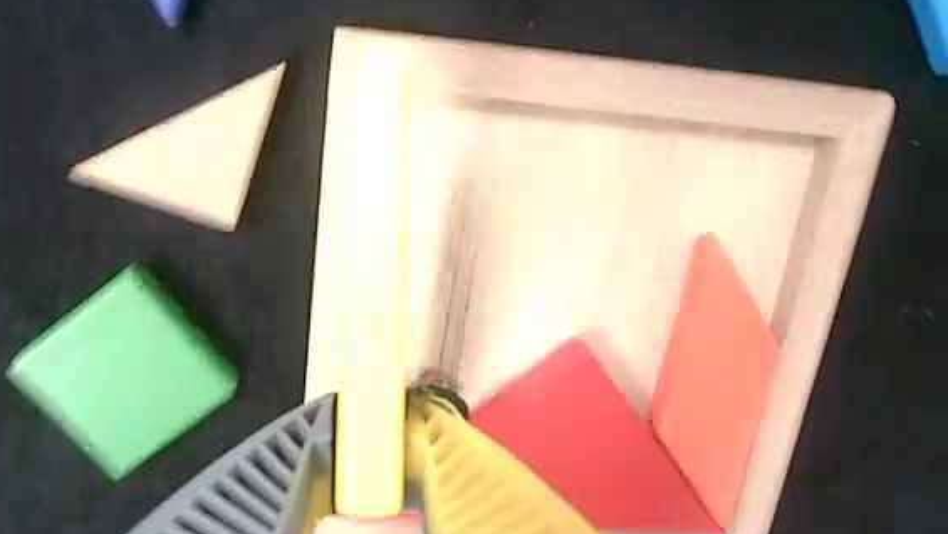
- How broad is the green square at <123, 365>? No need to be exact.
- About 4 centimetres.
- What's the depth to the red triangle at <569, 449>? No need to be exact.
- About 18 centimetres.
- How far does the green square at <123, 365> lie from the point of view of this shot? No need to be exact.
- About 17 centimetres.
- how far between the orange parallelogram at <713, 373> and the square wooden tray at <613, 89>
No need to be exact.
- About 7 centimetres.
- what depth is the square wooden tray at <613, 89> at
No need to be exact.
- About 16 centimetres.
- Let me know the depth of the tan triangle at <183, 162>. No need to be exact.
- About 16 centimetres.
